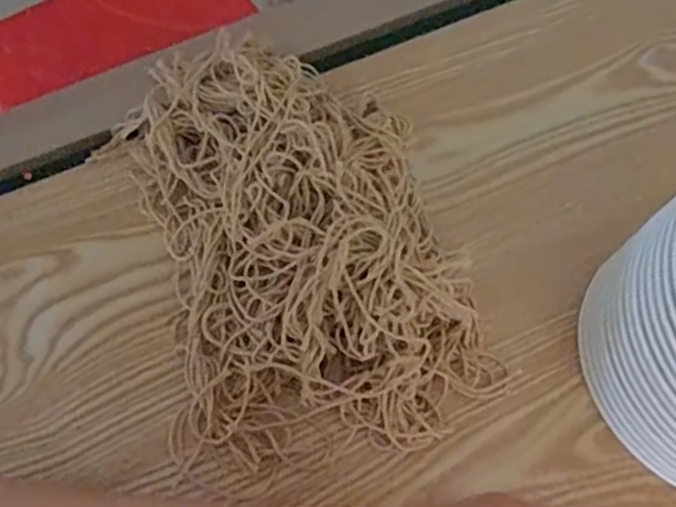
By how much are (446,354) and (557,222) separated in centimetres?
11.8

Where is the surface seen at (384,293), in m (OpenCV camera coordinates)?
(0.023, 0.020, 0.348)

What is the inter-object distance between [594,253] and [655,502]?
142mm

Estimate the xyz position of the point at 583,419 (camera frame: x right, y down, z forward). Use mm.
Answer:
(135, 92, 388)

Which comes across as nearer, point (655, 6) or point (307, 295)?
point (307, 295)

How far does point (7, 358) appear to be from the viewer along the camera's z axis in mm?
378

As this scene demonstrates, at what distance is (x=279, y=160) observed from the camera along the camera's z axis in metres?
0.374

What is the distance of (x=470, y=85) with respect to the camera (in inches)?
18.76

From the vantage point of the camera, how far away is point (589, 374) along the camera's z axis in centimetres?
39.5

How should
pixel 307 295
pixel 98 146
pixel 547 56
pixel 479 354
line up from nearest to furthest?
1. pixel 307 295
2. pixel 479 354
3. pixel 98 146
4. pixel 547 56

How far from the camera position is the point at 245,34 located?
470mm

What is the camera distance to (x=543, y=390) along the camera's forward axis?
392 mm

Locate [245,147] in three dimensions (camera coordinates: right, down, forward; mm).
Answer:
(-52, -60, 383)

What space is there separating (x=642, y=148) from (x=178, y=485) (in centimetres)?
35.3

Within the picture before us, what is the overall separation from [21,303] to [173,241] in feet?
0.315

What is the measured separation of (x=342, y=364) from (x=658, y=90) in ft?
0.957

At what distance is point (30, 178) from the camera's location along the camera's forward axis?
0.433 metres

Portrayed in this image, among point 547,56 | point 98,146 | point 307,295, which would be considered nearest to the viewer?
point 307,295

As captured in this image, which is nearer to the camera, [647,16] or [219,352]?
[219,352]

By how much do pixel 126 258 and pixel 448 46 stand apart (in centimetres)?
26.6

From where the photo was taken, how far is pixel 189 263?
0.394 m

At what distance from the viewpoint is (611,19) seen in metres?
0.507

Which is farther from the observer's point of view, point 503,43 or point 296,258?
point 503,43
